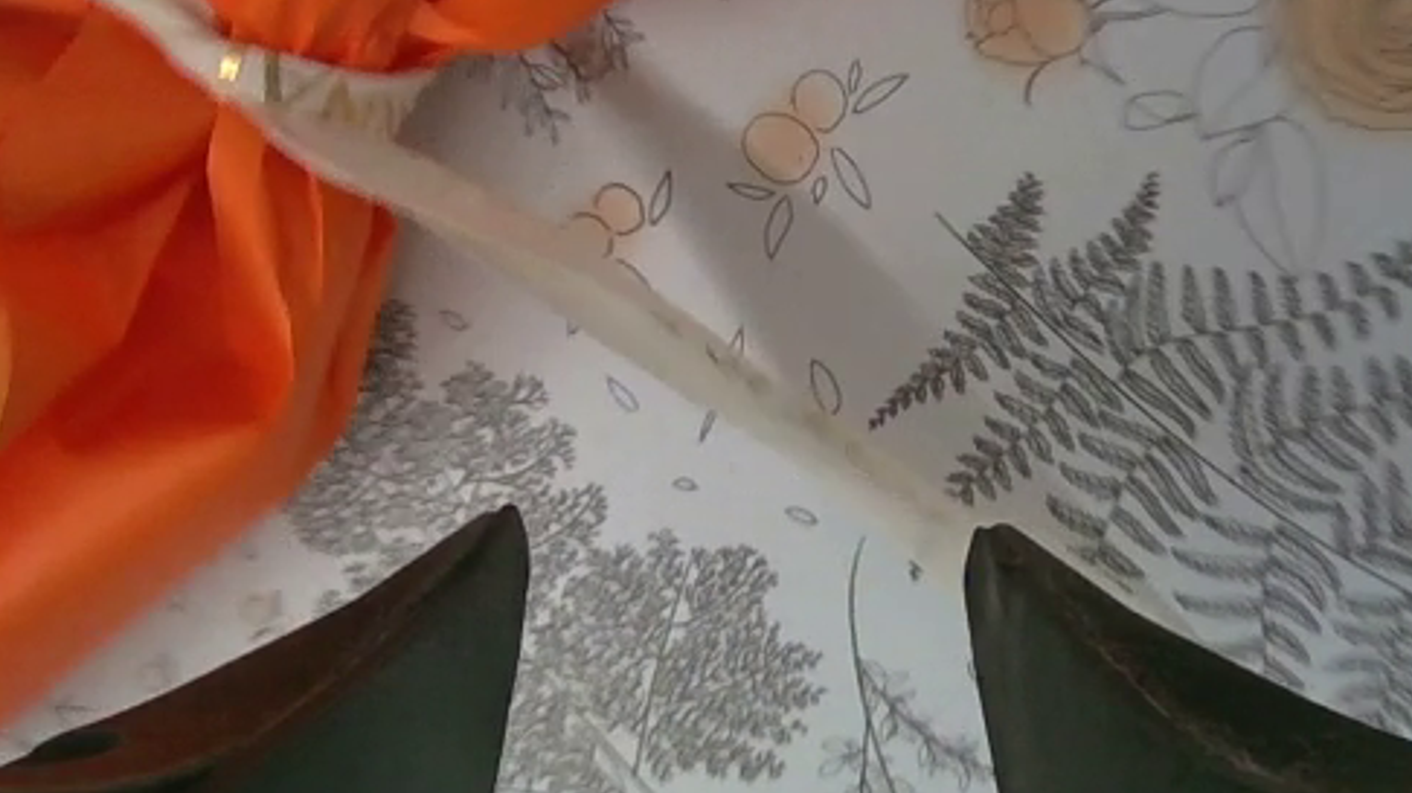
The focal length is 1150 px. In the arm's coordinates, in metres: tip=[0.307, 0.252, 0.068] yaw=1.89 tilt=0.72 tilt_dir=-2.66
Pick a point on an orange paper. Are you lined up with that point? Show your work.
Orange paper: pixel (97, 303)
Spot straight below the gripper: (789, 462)
Error right in the picture ≈ -0.085 m
Error up in the picture ≈ 0.031 m
Picture right, in the arm's axes = (cos(yaw), sin(yaw)) = (cos(1.89), sin(1.89)) = (-0.314, 0.949)
Picture up, in the arm's axes = (-sin(yaw), cos(yaw)) = (-0.949, -0.314)
Move = error right × picture right + error up × picture up = -0.085 × (-0.314, 0.949) + 0.031 × (-0.949, -0.314) = (-0.003, -0.090) m
New position = tip + move = (0.307, 0.252) + (-0.003, -0.090) = (0.304, 0.162) m
Length of the move = √((-0.003)² + (-0.090)²) = 0.090 m
Lined up (within 0.02 m)? 0.090 ≥ 0.02, so no
